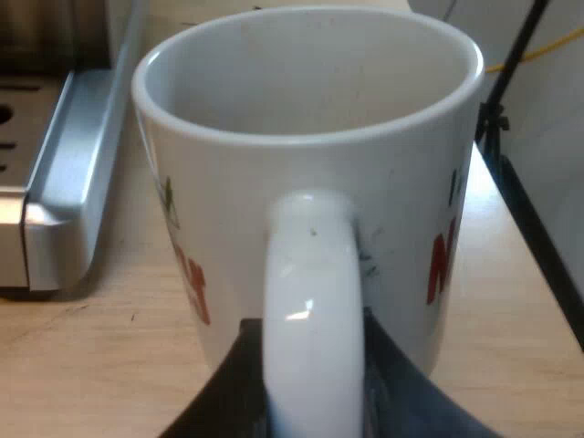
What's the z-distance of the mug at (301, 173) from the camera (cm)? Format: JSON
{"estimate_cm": 10.6}
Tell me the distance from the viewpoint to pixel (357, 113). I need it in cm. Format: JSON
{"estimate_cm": 16.6}
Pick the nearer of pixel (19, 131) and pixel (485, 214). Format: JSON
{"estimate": "pixel (19, 131)"}
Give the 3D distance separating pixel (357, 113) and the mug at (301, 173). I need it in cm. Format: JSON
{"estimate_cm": 6.7}
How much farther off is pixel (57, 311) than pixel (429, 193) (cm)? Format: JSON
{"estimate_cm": 15.9}
